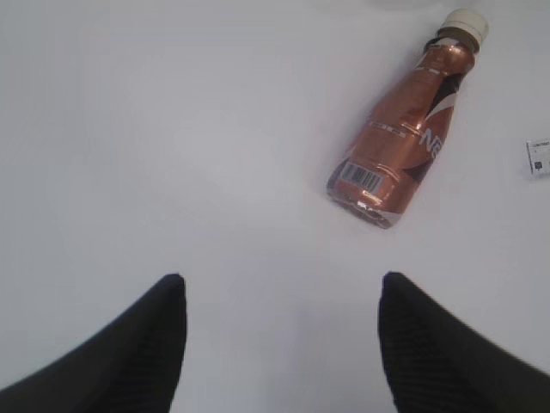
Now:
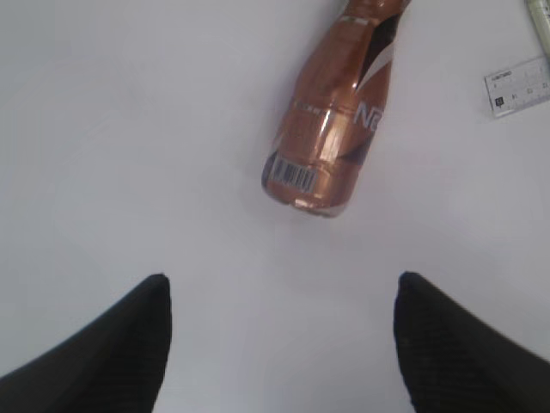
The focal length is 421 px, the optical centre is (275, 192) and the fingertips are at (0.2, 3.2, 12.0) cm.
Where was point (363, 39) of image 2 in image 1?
[434, 84]
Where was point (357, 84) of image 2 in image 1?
[426, 114]
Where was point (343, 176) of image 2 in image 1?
[403, 188]
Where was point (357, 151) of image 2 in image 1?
[419, 169]
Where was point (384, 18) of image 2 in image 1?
[452, 73]
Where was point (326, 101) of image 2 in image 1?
[399, 122]
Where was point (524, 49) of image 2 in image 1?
out of view
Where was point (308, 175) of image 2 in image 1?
[374, 179]
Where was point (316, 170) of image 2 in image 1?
[382, 175]
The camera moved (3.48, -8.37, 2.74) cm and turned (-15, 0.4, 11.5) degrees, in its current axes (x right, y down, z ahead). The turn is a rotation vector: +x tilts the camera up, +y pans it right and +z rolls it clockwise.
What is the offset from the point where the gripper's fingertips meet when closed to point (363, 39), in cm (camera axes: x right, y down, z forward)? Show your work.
Same point in image 1: (434, 84)
Lens distortion: small
Without the rotation = (434, 84) rotated by (15, -0.4, -11.5) degrees = (410, -79)
Parallax in y = -79 - 39 = -118 px
Pixels from centre = -79 - 192 = -271 px
Depth = (focal length · move down - pixels from centre · move ahead) / parallax = (421 · (-8.37) - (-271) · 2.74) / (-118) = (-3523.77 - (-742.54)) / (-118) = -2781.23 / (-118) = 23.6 cm
Right of the camera ≈ 4.9 cm
Down from the camera ≈ -8.4 cm
Offset = (right, down, depth) - fingertips = (4.9, -8.4, 23.6) - (0.2, 3.2, 12.0) = (4.7, -11.6, 11.6) cm
Is that point where the fingertips would close? no
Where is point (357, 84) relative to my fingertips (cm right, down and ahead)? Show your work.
Same point in image 1: (426, 114)
Lens distortion: small
Without the rotation = (426, 114) rotated by (15, -0.4, -11.5) degrees = (405, -40)
Parallax in y = -40 - 84 = -124 px
Pixels from centre = -40 - 192 = -232 px
Depth = (focal length · move down - pixels from centre · move ahead) / parallax = (421 · (-8.37) - (-232) · 2.74) / (-124) = (-3523.77 - (-635.68)) / (-124) = -2888.09 / (-124) = 23.3 cm
Right of the camera = (x - centre x) · depth / focal length = (357 - 275) · 23.3 / 421 = 4.5 cm
Down from the camera = (y - centre y) · depth / focal length = (84 - 192) · 23.3 / 421 = -6.0 cm
Offset = (right, down, depth) - fingertips = (4.5, -6.0, 23.3) - (0.2, 3.2, 12.0) = (4.3, -9.2, 11.3) cm
Is that point where the fingertips would close? no
